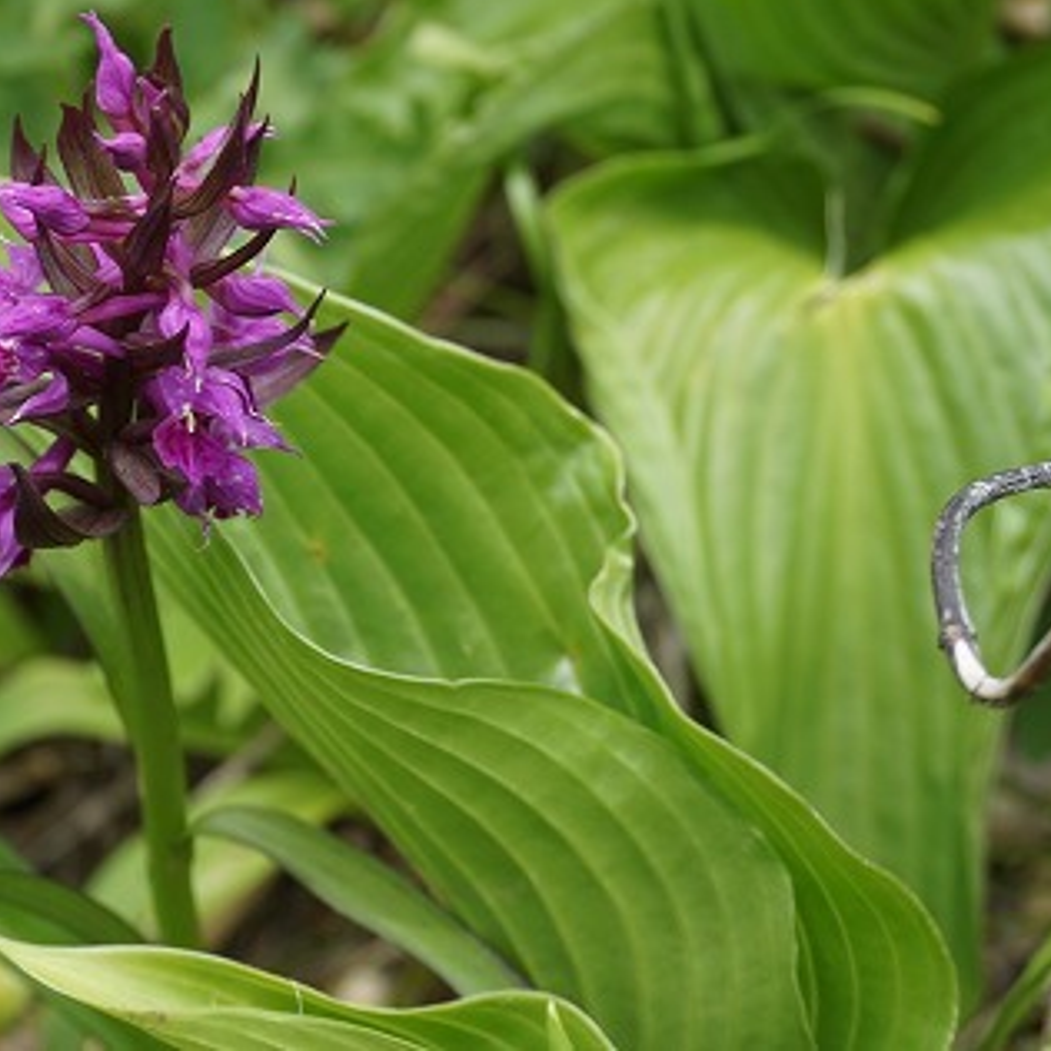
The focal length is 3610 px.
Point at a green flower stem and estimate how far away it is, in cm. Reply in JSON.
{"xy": [154, 740], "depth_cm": 36.8}
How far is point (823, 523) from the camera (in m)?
0.438
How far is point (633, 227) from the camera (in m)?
0.494
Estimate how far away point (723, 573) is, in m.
0.441
